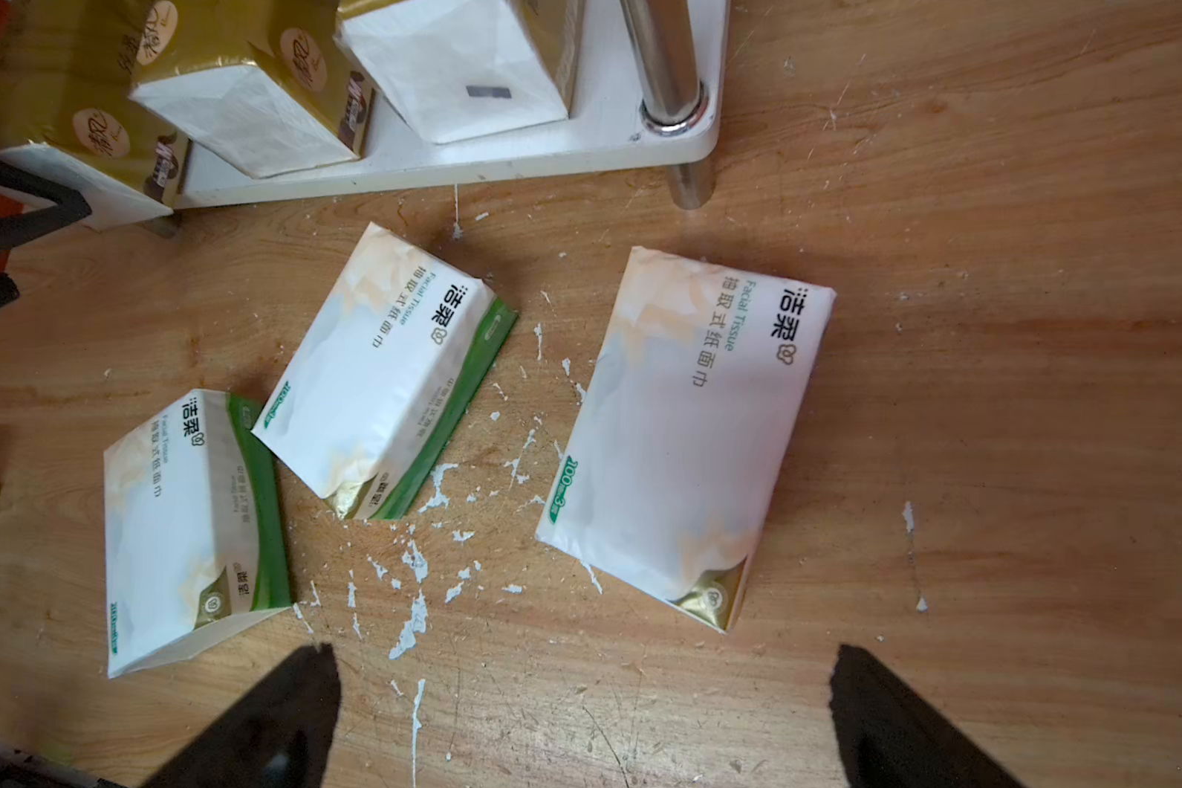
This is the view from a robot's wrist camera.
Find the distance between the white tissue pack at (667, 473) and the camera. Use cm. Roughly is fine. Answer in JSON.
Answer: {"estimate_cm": 20}
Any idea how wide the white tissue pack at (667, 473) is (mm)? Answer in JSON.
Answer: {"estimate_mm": 85}
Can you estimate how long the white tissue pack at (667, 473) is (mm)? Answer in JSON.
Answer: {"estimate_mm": 129}
